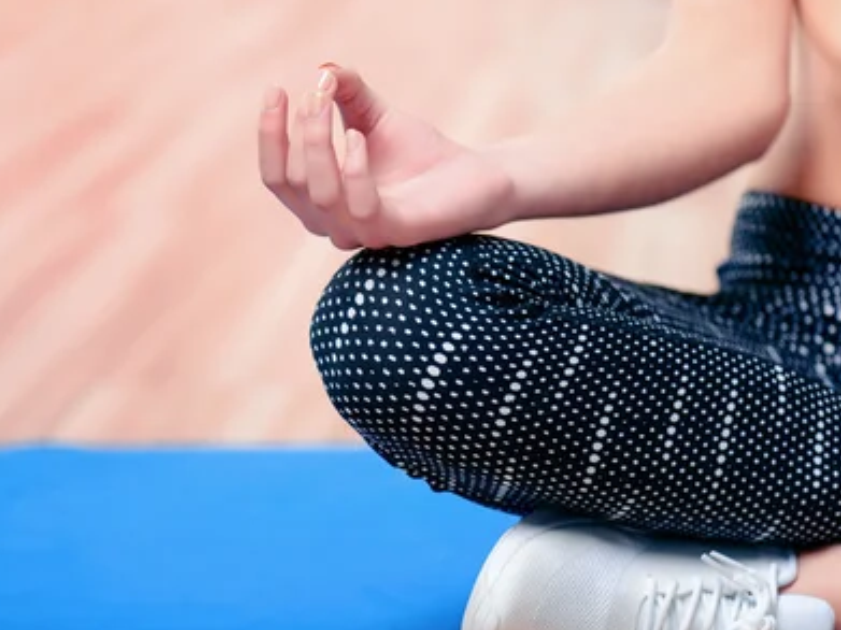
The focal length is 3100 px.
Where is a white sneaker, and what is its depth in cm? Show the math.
Location: (635, 609)
Edges: (467, 605), (833, 618)
Size in the image = √((833 − 467)² + (618 − 605)²) = 366 px
Physical size ≈ 22.0 cm
Depth = focal length × physical size / size in the image = 3100 × 22.0 / 366 = 186.3 cm
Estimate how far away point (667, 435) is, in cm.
181.8
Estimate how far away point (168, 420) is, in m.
2.413
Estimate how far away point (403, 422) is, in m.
1.777
